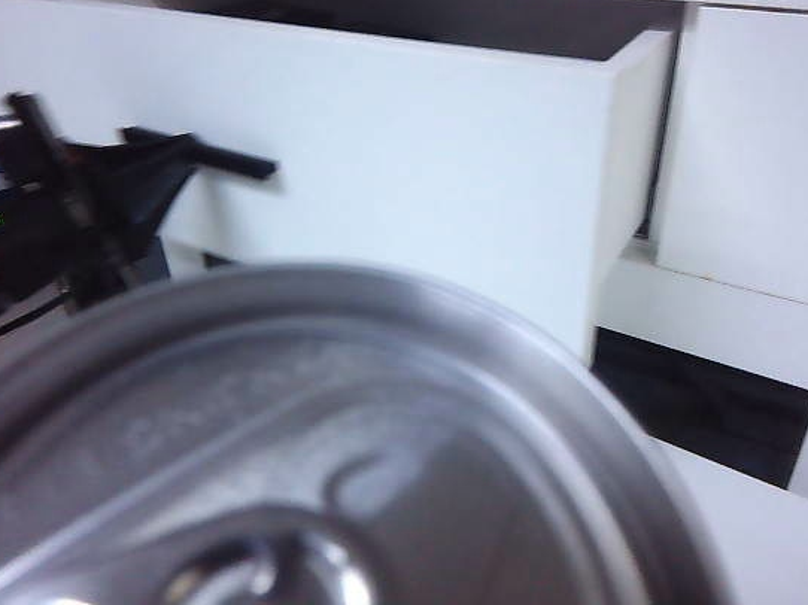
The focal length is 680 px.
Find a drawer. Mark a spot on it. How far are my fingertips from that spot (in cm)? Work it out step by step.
Where the fingertips would meet: at (355, 508), depth ≈ 9.6 cm
Drawer: at (772, 191), depth ≈ 44.0 cm
Ahead = object depth - fingertip depth = 44.0 - 9.6 = 34.4 cm
Right of the fingertips ≈ 23.8 cm
Down from the fingertips ≈ -7.2 cm
Straight-line distance = √(ahead² + right² + down²) = √(34.4² + 23.8² + (-7.2)²) = 42.4 cm
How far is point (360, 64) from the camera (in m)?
0.386
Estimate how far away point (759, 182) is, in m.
0.441
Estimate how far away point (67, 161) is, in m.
0.413
